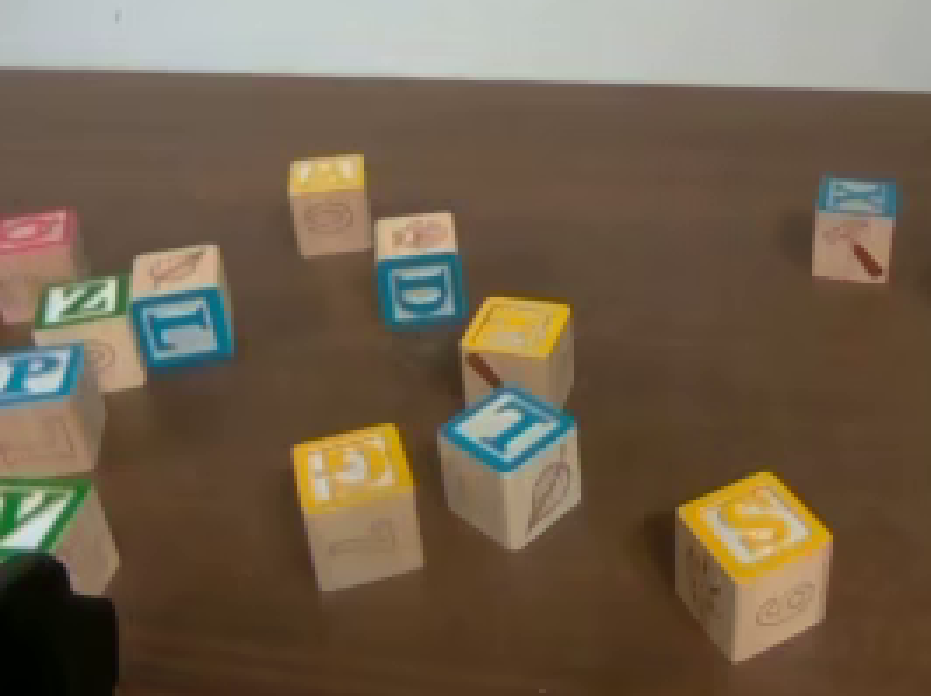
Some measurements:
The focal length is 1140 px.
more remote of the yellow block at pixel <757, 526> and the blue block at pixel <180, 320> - the blue block
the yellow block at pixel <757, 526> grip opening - 3 cm
